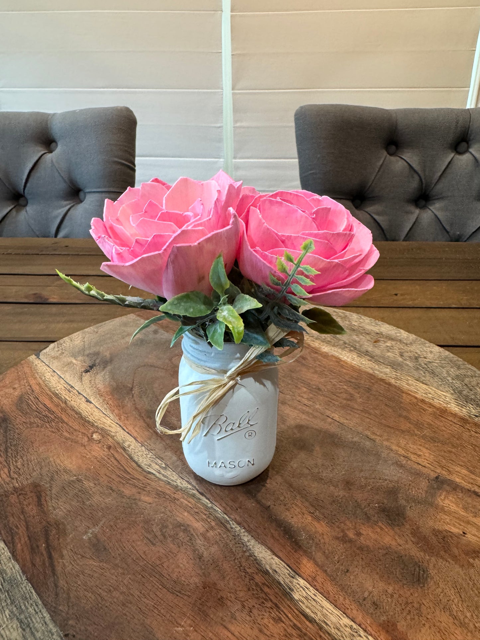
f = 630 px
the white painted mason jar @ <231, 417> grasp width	8.5 centimeters
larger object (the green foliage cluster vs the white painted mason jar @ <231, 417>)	The green foliage cluster
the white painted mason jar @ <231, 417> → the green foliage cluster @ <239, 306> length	12.5 centimeters
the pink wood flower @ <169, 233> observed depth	45.0 centimeters
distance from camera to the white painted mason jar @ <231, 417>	54.4 centimeters
